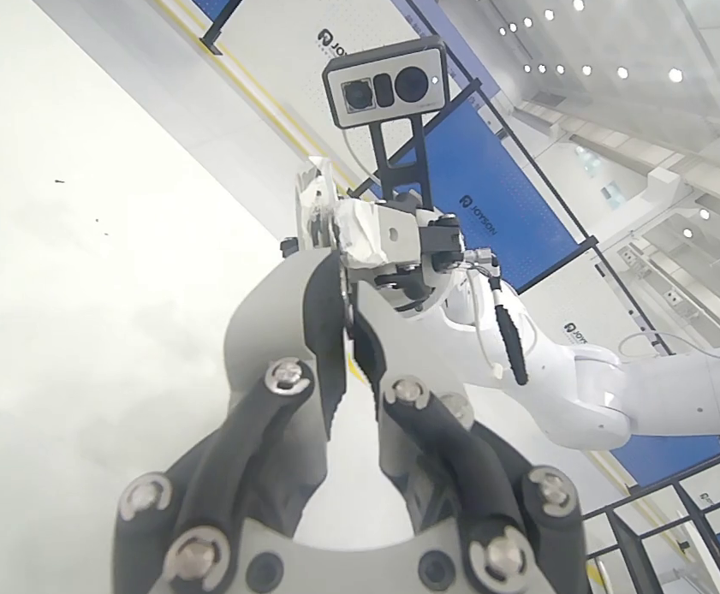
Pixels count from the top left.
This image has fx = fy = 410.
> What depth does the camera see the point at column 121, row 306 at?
34.9 cm or so.
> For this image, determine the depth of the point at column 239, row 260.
Roughly 52.8 cm from the viewpoint.
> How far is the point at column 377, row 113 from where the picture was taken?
22.5 cm, roughly.
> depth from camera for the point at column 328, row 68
It's roughly 21.4 cm from the lens.
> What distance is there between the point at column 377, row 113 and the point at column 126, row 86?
Best guess: 206.2 cm.
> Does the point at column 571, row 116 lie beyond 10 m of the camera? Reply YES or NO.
NO
